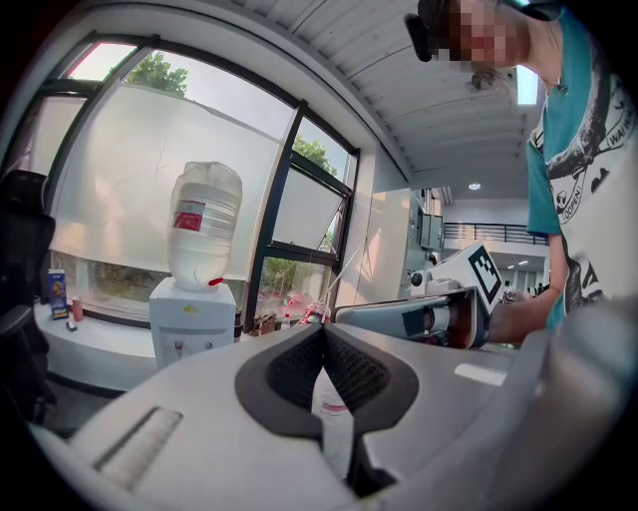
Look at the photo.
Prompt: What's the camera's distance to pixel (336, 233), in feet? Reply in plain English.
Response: The range from the camera to pixel (336, 233) is 6 ft.

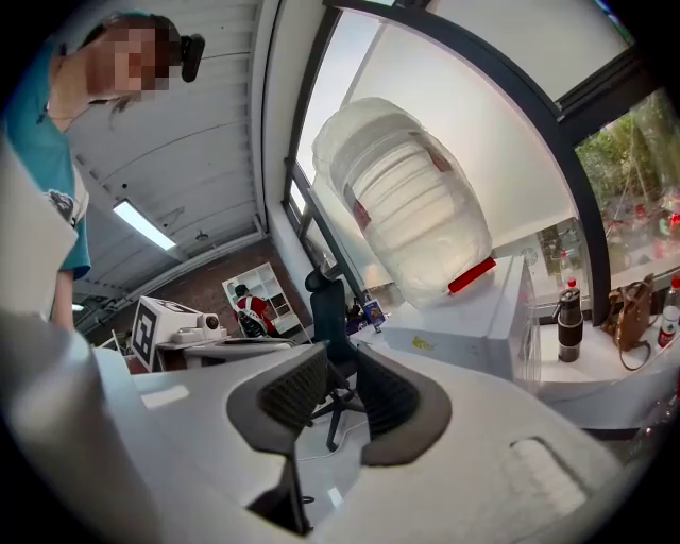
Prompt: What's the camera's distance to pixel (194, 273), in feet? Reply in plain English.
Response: The range from the camera to pixel (194, 273) is 8 ft.

